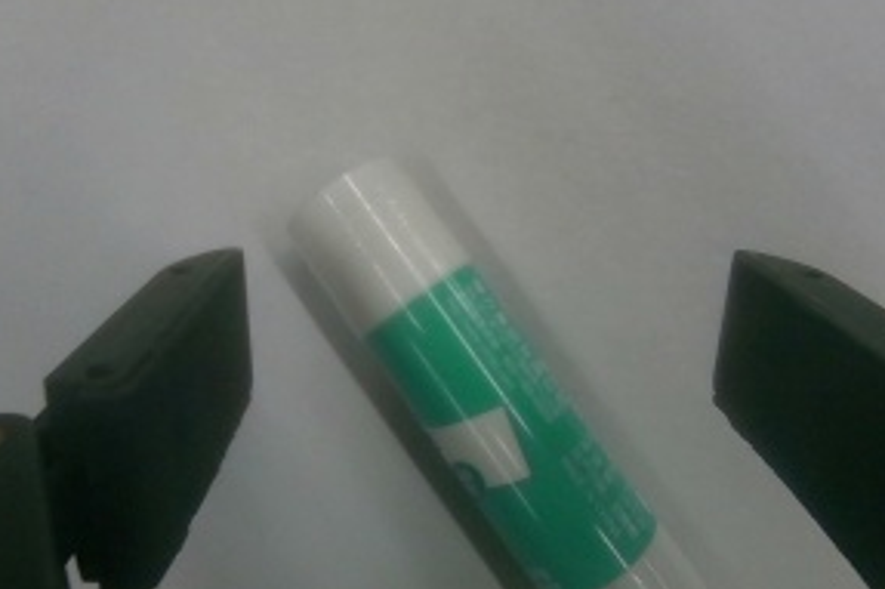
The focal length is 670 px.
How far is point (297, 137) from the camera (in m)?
0.149
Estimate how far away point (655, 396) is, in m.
0.145
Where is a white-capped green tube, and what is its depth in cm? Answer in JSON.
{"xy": [593, 547], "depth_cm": 11.2}
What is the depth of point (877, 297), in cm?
15.4
